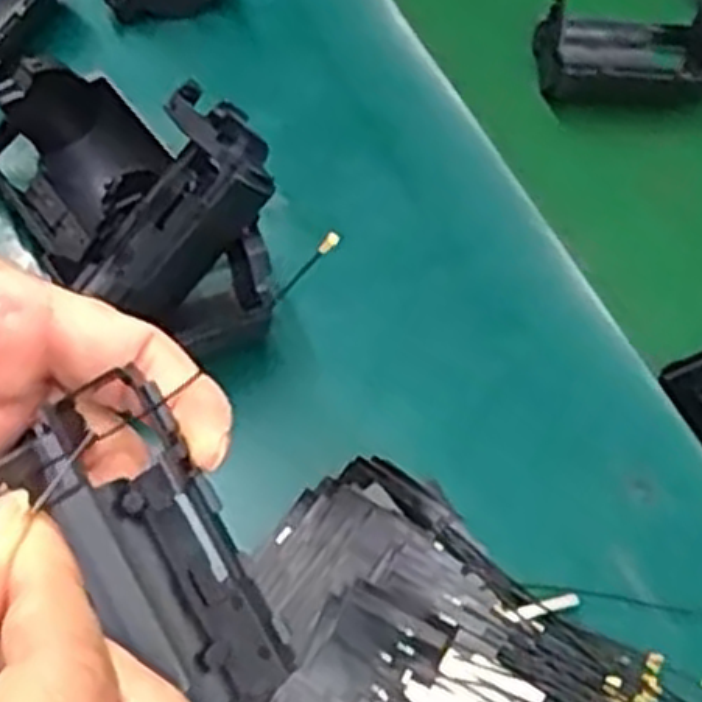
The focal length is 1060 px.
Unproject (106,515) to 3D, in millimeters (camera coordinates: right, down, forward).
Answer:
(-47, 32, 203)

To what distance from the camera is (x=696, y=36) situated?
1.540 ft

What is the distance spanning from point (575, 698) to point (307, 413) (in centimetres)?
11.8

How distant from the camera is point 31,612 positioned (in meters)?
0.164

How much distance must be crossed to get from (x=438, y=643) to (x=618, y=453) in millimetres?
92

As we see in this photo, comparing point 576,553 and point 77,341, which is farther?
point 576,553

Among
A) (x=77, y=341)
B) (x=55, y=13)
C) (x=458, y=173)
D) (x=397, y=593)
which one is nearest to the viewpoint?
(x=77, y=341)

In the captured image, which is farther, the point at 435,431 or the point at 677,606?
the point at 435,431

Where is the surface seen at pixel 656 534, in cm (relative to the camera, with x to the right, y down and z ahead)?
(9.0, 5.5, 32.4)

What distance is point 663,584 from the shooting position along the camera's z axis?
313 millimetres

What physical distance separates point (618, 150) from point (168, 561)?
1.071ft

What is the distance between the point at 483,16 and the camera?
1.624 feet

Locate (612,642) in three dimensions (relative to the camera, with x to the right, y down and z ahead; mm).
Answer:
(72, 80, 300)

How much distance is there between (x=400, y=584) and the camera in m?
0.289

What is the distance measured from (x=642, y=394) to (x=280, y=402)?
117 millimetres

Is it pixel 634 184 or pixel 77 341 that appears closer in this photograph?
pixel 77 341

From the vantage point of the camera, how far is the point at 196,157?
0.344m

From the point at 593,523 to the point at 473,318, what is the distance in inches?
3.28

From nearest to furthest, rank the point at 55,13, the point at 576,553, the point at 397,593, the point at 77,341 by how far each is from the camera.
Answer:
the point at 77,341, the point at 397,593, the point at 576,553, the point at 55,13

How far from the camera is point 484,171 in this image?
0.403 m

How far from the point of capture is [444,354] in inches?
14.25

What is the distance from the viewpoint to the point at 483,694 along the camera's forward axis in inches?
11.26

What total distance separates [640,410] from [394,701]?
0.416ft
